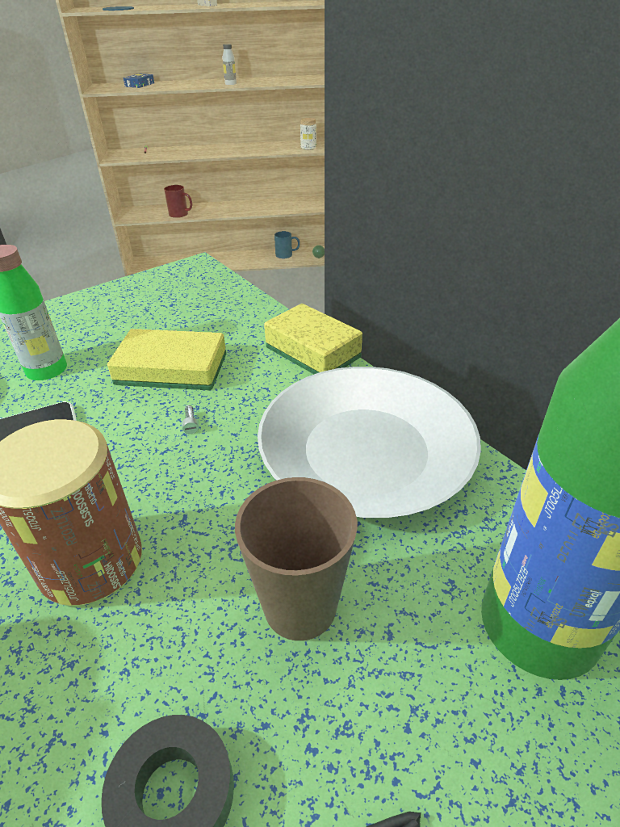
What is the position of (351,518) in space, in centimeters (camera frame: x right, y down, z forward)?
(2.4, 6.1, 31.8)

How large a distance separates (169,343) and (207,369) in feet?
0.209

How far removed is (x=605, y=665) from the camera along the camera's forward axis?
1.121 feet

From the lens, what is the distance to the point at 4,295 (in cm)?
51.3

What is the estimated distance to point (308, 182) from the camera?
2.399 m

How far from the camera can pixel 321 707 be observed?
12.81 inches

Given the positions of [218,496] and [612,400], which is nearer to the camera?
[612,400]

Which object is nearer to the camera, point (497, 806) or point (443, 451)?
point (497, 806)

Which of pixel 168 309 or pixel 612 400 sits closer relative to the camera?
pixel 612 400

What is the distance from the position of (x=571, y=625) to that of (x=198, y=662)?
0.721 ft

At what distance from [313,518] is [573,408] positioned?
17.7 centimetres

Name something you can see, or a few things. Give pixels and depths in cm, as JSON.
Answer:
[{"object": "plate", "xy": [372, 438], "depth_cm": 49.4}]

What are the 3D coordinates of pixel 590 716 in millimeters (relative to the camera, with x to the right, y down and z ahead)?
(162, 175, 319)

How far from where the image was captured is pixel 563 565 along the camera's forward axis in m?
0.274

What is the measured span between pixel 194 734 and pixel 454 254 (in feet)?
2.078

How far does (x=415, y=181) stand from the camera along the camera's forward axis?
0.737 metres

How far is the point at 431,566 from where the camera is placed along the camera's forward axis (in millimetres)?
397

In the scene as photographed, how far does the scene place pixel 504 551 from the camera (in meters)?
0.322
